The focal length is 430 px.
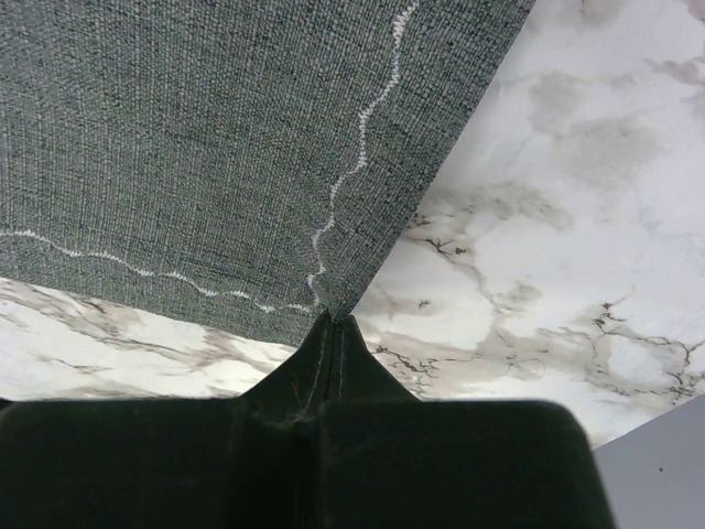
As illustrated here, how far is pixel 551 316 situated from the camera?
0.560 feet

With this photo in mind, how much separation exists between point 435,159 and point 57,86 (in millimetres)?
103

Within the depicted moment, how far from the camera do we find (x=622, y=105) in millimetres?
109

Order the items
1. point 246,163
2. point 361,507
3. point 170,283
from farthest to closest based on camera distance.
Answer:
point 170,283 → point 246,163 → point 361,507

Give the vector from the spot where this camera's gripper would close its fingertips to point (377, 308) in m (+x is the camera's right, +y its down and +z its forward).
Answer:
(0.015, -0.003, 0.023)

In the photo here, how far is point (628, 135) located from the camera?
115mm

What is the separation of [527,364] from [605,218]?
8.5 centimetres

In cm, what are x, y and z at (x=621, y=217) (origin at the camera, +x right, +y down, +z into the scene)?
(8.4, -1.5, 13.4)

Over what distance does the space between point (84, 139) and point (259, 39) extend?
2.43 inches

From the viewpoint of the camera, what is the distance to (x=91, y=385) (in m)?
0.23

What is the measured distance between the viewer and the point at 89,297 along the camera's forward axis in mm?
170

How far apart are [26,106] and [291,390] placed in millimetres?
108

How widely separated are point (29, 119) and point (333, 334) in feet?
0.34

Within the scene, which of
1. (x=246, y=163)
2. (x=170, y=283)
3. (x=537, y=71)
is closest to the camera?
(x=537, y=71)

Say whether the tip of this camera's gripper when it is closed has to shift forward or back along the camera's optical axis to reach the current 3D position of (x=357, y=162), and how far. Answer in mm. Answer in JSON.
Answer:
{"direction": "back", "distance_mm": 26}

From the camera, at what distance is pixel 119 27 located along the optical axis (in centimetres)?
10.2

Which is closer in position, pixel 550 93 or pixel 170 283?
pixel 550 93

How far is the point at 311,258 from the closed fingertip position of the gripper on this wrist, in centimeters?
2.4

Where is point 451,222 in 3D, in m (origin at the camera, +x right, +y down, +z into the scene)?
(0.031, -0.014, 0.139)

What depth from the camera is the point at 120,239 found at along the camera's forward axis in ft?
0.48

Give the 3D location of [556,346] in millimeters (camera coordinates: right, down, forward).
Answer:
(86, 34, 185)

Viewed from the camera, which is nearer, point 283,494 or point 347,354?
point 283,494

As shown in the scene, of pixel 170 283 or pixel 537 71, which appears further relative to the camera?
pixel 170 283

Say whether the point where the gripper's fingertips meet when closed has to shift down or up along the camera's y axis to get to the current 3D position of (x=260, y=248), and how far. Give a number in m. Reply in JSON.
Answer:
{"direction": "up", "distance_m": 0.026}

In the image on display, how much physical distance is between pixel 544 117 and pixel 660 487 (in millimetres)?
237

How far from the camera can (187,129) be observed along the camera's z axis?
0.12 metres

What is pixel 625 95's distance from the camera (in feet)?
0.35
